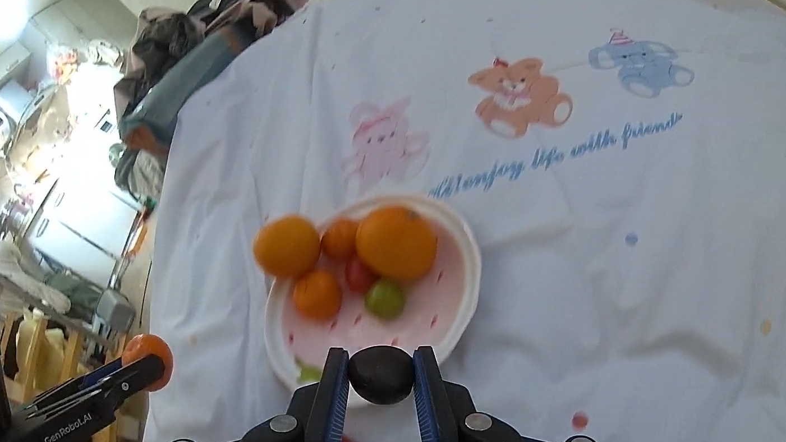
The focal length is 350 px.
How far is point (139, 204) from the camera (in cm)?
221.1
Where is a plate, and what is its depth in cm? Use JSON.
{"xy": [465, 285], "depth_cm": 24.5}
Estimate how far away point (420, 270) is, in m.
0.267
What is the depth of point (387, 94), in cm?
42.2
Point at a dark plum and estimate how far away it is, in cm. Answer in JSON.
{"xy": [381, 376], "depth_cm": 11.2}
